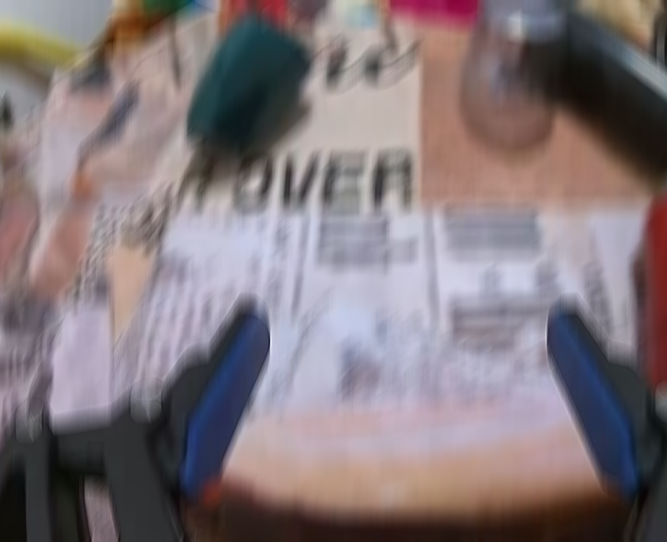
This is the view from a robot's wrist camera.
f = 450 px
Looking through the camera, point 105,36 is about 27.1 inches away.
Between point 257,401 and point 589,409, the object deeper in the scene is point 257,401.
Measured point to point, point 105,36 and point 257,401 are 31.0 inches apart.
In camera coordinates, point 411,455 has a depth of 7.9 inches.
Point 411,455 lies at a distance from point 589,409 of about 5.3 inches.
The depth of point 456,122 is 11.7 inches.
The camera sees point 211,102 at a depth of 10.7 inches.
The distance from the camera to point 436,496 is 7.5 inches.
